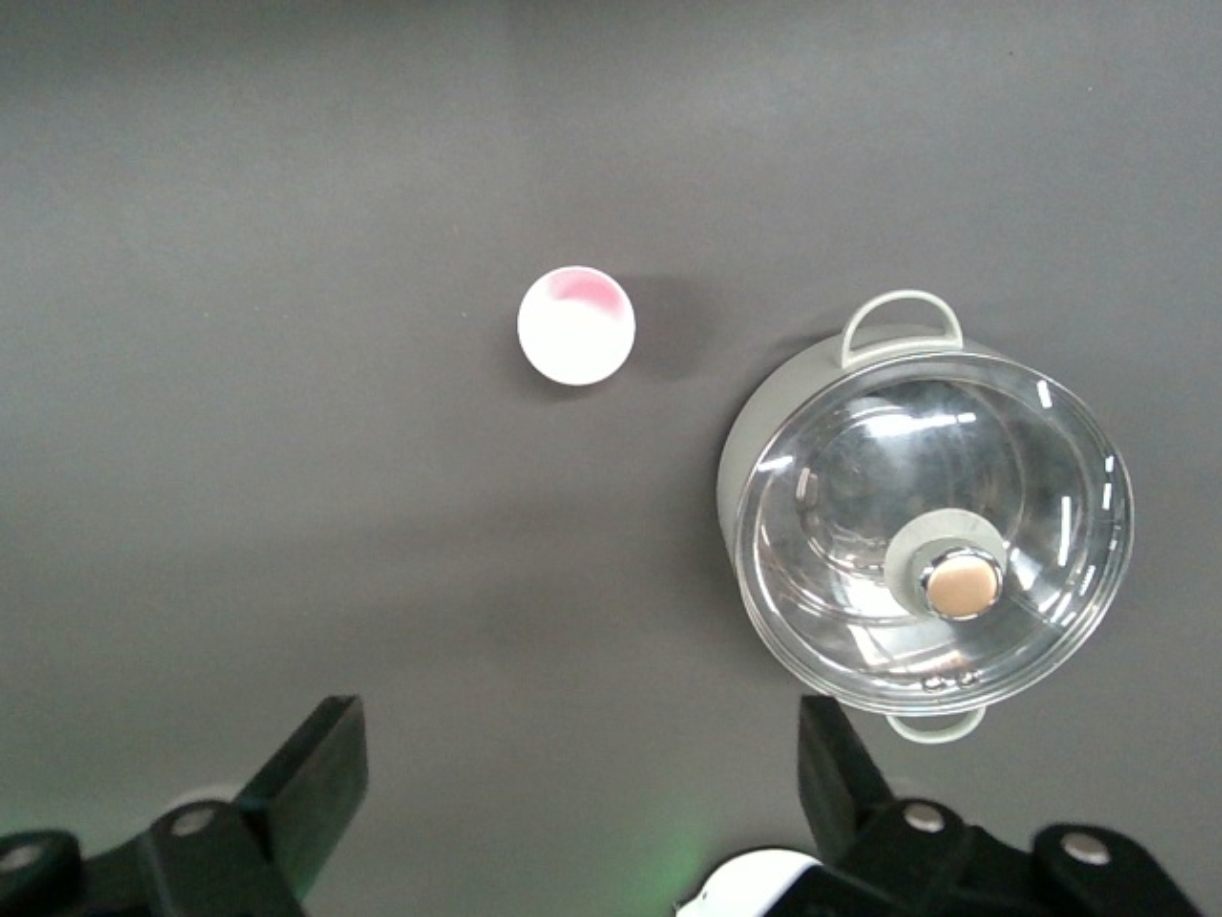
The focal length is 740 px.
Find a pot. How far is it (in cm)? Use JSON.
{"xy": [923, 533], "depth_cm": 42.6}
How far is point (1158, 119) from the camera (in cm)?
49.8
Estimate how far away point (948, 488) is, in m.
0.544
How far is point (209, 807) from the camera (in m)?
0.110
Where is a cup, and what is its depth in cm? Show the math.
Position in the image: (577, 327)
Opposite edges: (575, 266), (575, 386)
Size in pixels = 386 - 266 = 120 px
Physical size ≈ 8.5 cm
Depth = focal length × physical size / size in pixels = 740 × 8.5 / 120 = 52.4 cm
